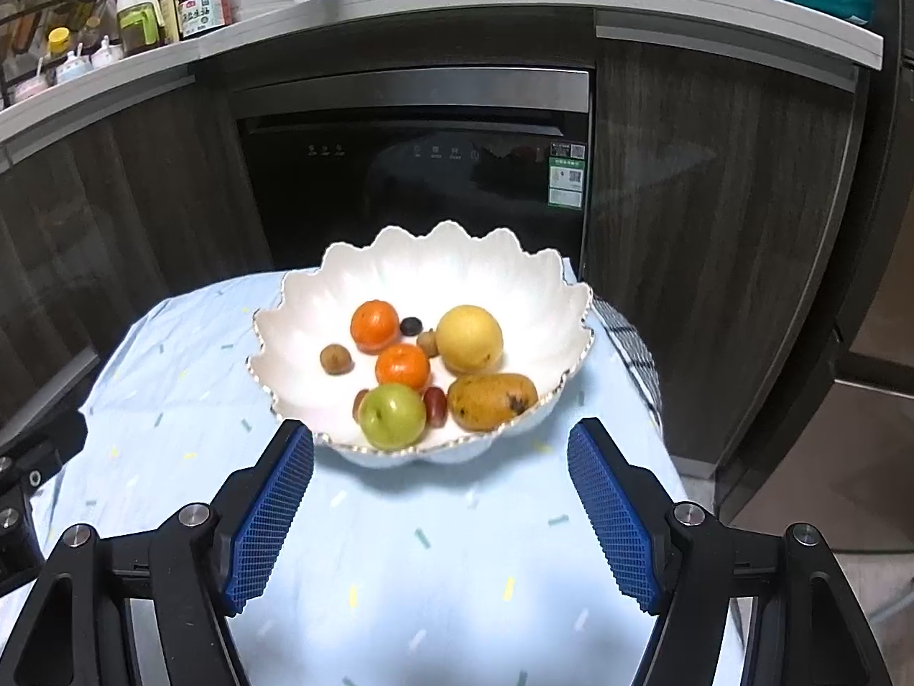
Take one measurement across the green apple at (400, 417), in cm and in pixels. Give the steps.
Actual size ≈ 4.8 cm
Edge pixels: (358, 417), (425, 417)
Size in the image = 425 − 358 = 67 px
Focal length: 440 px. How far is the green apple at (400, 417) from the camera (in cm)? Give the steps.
Depth = focal length × actual size / size in the image = 440 × 4.8 / 67 = 31.5 cm
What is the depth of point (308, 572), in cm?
24.5
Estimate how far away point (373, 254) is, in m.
0.460
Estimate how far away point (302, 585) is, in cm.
23.6
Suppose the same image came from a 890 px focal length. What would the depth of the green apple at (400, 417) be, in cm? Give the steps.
Depth = focal length × actual size / size in the image = 890 × 4.8 / 67 = 63.8 cm
